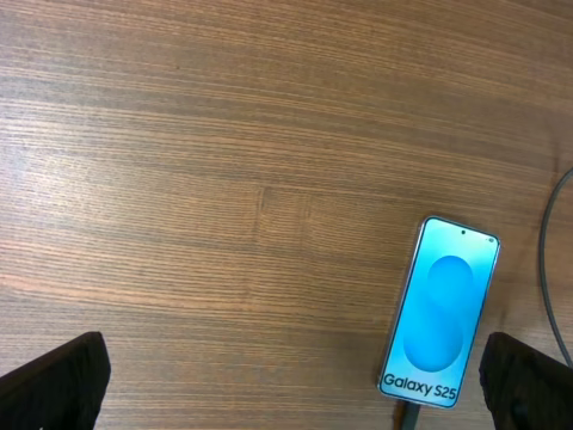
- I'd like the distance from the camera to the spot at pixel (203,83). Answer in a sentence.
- Seen from the camera, the spot at pixel (203,83) lies at a depth of 0.287 metres.
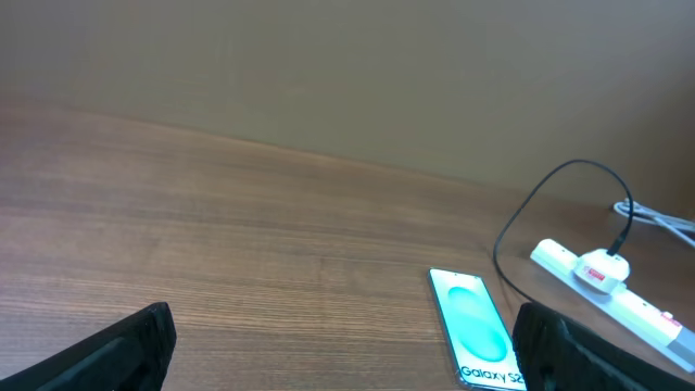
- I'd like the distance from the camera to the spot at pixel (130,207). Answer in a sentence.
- Seen from the camera, the spot at pixel (130,207) lies at a depth of 0.384 metres.
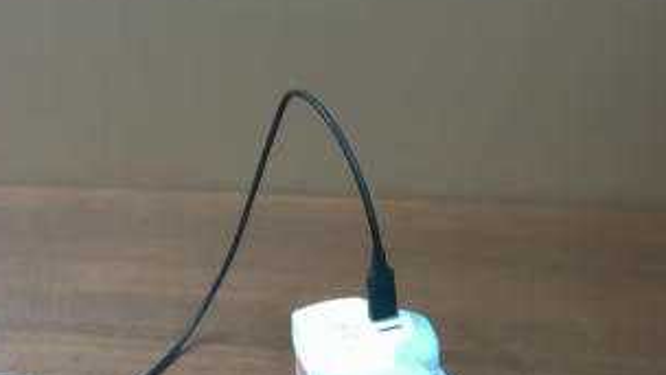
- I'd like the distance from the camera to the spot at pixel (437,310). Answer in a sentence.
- Seen from the camera, the spot at pixel (437,310) lies at a depth of 0.473 metres.
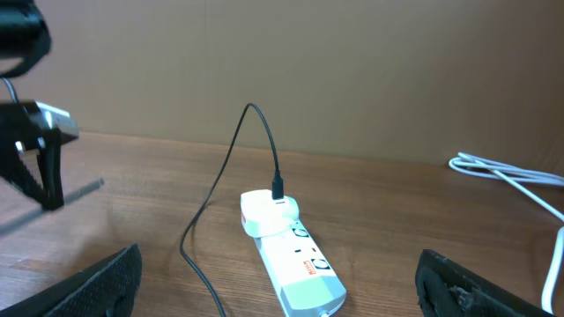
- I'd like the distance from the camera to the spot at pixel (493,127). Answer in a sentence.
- Seen from the camera, the spot at pixel (493,127) lies at a depth of 0.581 metres.
